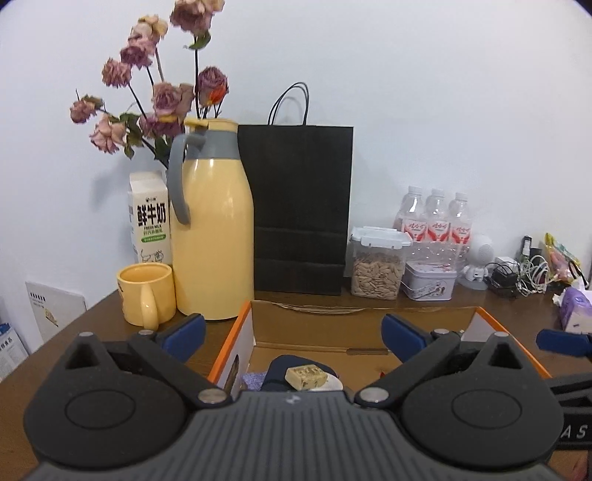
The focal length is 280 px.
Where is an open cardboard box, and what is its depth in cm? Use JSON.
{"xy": [364, 324], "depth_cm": 34.5}
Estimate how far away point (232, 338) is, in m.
0.259
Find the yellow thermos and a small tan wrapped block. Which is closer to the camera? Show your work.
Yellow thermos: at (211, 237), depth ≈ 39.2 cm
Small tan wrapped block: at (306, 376), depth ≈ 21.7 cm
Depths: 21.7 < 39.2
Closer to the camera: small tan wrapped block
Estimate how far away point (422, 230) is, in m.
0.574
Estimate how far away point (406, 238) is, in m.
0.507
